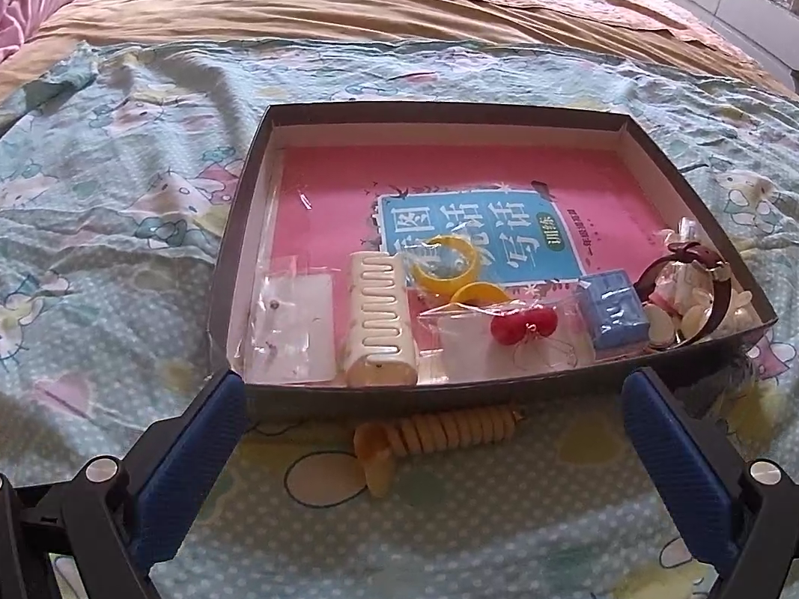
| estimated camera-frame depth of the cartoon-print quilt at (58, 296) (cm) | 21 |
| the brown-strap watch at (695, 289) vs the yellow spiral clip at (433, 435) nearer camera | yellow spiral clip |
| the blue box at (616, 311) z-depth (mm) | 220 |
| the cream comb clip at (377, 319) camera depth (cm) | 19 |
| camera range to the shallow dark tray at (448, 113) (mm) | 344 |
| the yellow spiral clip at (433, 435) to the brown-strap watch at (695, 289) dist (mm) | 180 |
